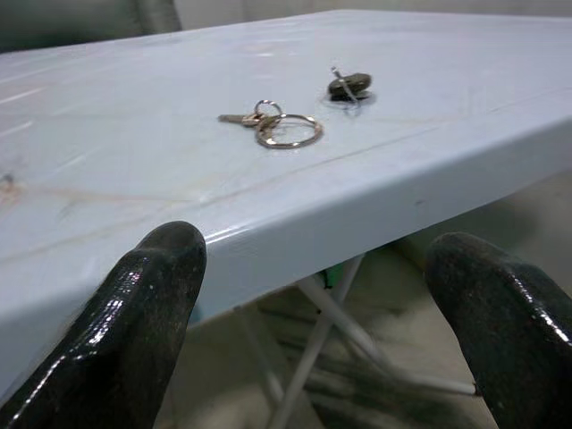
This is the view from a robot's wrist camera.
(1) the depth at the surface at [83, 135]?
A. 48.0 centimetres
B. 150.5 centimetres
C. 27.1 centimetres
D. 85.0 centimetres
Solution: C
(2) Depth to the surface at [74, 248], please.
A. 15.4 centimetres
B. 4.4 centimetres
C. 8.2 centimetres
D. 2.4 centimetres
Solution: A
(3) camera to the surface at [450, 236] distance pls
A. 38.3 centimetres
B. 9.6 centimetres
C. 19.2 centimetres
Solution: B
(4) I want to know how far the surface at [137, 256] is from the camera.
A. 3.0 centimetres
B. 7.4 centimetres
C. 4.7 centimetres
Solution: B
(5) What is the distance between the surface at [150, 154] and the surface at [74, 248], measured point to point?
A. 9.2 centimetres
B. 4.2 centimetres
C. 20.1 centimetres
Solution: A
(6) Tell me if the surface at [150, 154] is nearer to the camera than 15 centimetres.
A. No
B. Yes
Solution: A
